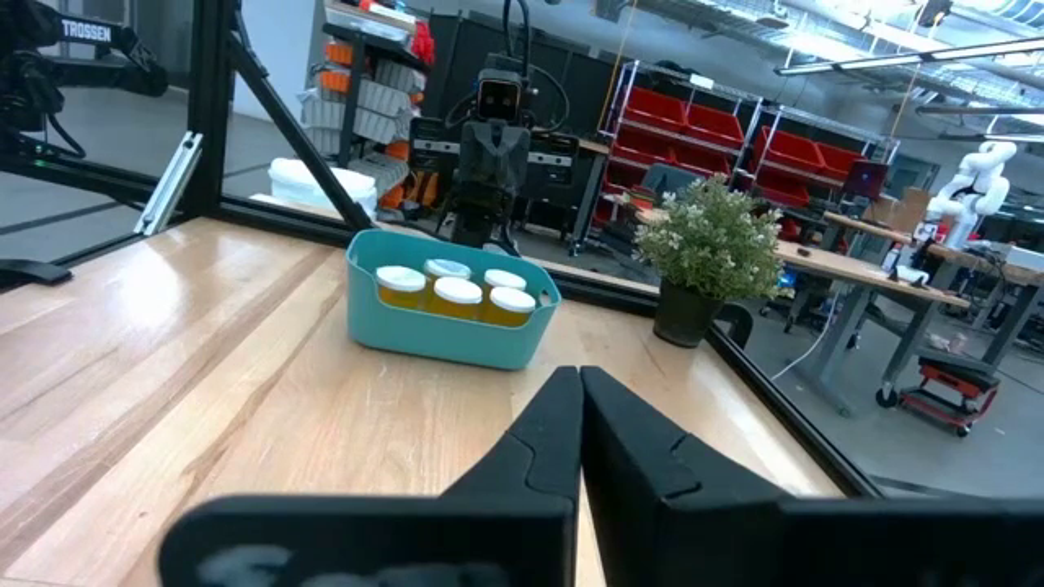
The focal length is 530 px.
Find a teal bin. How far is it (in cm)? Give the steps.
Pixel: (385, 326)
Edge pixels: (348, 283), (550, 318)
Span in the image = √((550 - 348)² + (318 - 283)²) = 205 px
Real span ≈ 18.4 cm
Distance from the camera = focal length · real span / span in the image = 530 · 18.4 / 205 = 47.6 cm
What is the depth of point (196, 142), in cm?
65.4
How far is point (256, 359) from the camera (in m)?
0.42
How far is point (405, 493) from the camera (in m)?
0.33
